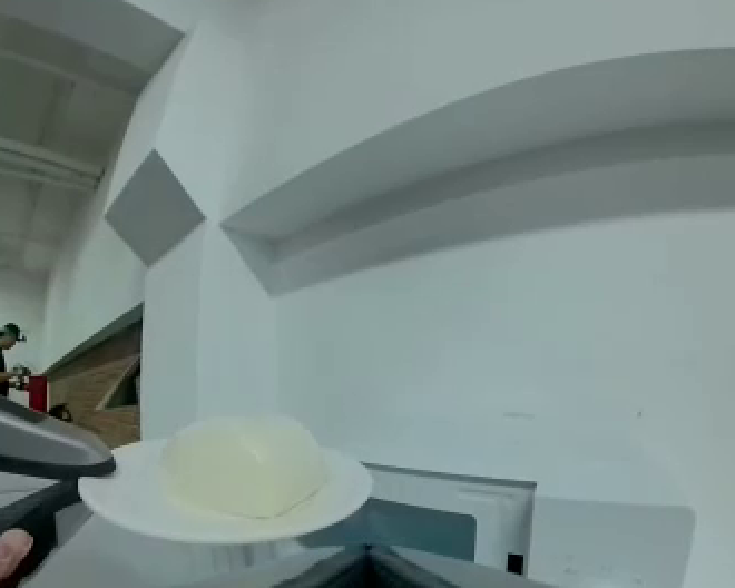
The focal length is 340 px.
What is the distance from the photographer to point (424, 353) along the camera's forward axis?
0.556m

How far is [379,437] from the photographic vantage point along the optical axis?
566 millimetres

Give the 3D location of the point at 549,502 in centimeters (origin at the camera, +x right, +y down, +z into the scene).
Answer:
(10.6, 11.5, 15.3)

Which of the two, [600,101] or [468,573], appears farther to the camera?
[600,101]

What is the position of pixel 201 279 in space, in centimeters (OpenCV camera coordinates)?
(-35.5, -4.1, 69.8)

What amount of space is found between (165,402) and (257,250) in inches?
16.96

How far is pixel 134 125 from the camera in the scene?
896mm

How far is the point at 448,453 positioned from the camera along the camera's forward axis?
0.486m

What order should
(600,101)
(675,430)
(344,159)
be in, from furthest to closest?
(344,159), (600,101), (675,430)

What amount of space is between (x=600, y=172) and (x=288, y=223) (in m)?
0.624

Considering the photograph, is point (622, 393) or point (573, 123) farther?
point (573, 123)

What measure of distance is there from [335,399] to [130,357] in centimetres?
137.9

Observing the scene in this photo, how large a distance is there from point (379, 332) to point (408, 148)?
0.320 m

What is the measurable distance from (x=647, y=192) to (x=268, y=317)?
2.575ft

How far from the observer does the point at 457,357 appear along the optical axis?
1.704 feet

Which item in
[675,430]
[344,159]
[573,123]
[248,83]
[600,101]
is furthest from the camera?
[248,83]

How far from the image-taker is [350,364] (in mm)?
642

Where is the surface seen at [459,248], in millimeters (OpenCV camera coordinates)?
(154, -80, 563)

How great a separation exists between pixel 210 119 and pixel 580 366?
944 mm

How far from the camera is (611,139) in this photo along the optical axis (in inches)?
17.79

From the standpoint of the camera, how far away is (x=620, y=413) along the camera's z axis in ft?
1.190

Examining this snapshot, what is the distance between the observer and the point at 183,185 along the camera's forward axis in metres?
0.708

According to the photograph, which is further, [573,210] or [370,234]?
[370,234]
